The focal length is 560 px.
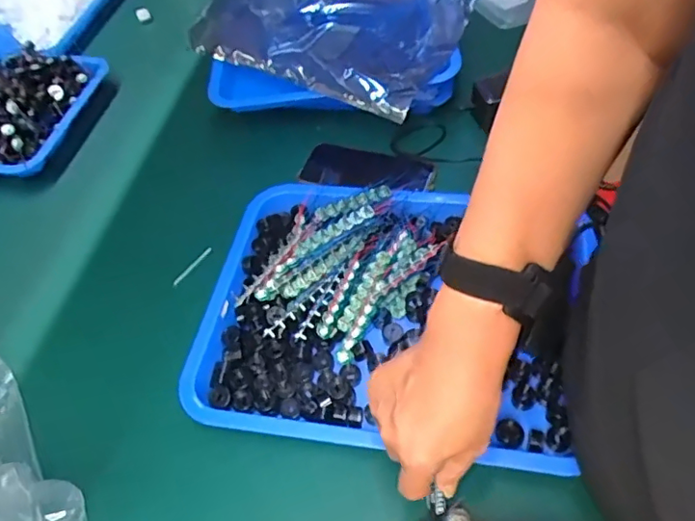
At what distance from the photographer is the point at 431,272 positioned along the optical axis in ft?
1.921

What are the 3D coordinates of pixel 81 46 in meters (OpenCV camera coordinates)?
(-0.392, -0.315, 0.840)

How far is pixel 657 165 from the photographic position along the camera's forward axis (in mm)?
251

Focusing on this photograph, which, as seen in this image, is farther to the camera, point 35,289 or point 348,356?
point 35,289

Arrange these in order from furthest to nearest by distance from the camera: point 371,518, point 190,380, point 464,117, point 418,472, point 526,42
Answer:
point 464,117 > point 371,518 > point 190,380 > point 418,472 > point 526,42

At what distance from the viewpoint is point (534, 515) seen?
0.466 meters

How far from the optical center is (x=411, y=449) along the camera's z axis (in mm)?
360

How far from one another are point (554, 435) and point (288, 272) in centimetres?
29.0

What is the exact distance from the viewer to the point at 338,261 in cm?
58.5

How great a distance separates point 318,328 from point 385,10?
18.05 inches

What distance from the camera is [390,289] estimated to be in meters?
0.575

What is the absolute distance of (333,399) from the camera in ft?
1.706

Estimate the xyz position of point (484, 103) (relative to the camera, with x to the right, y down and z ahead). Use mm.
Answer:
(177, -203, 728)

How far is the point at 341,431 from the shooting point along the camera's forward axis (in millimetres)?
484

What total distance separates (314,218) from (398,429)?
30.0 cm

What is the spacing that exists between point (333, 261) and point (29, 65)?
0.536 meters

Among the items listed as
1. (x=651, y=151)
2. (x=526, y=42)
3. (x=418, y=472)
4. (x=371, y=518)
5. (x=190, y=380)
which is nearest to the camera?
(x=651, y=151)

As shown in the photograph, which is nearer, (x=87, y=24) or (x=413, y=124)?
(x=413, y=124)

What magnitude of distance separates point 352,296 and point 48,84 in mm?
538

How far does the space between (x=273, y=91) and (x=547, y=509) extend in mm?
553

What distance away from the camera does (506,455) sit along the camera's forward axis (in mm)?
459

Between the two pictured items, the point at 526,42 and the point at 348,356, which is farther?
the point at 348,356

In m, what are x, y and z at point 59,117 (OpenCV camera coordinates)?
(-0.392, -0.194, 0.775)
